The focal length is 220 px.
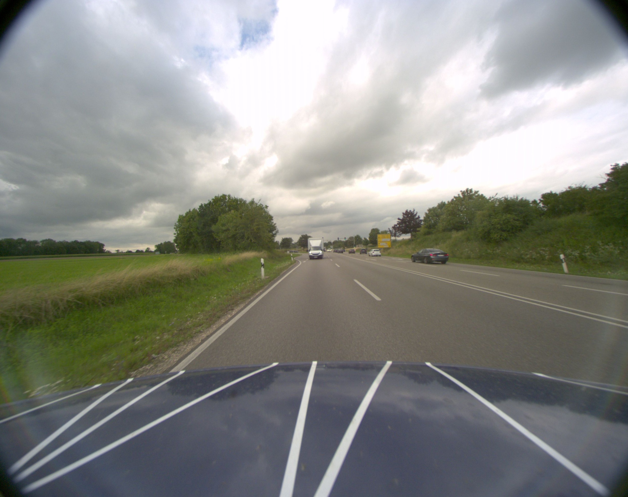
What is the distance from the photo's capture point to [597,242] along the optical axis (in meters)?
14.1

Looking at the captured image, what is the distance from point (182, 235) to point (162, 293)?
57358 mm

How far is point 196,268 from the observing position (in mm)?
10981

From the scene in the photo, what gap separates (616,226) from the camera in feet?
48.2

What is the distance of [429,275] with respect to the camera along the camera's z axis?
12.5m

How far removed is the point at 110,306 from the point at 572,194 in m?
35.4

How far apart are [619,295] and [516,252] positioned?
13542 millimetres

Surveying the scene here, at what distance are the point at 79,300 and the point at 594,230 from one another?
27.7 metres

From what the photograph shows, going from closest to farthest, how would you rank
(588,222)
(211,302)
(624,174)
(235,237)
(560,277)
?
1. (211,302)
2. (560,277)
3. (624,174)
4. (588,222)
5. (235,237)

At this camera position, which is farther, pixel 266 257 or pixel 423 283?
pixel 266 257

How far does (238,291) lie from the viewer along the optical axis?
902 cm

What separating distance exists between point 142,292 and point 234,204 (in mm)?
33569

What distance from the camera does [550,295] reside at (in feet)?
23.7

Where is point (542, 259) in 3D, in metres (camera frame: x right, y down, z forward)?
(16.78, 0.62, 16.30)

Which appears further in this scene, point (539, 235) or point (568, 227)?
point (539, 235)

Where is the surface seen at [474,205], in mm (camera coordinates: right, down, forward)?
(25584, -7334, 35509)

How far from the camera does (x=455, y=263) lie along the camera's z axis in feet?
68.5

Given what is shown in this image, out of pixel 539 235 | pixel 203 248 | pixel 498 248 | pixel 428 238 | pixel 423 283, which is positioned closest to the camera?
pixel 423 283

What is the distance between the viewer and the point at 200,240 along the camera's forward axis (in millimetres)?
49113

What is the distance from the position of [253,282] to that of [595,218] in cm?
2627

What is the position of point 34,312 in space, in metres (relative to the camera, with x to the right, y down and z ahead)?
(-5.64, 1.23, 4.42)

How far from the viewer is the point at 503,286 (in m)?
8.81

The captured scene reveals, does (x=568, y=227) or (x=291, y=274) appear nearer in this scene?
(x=291, y=274)
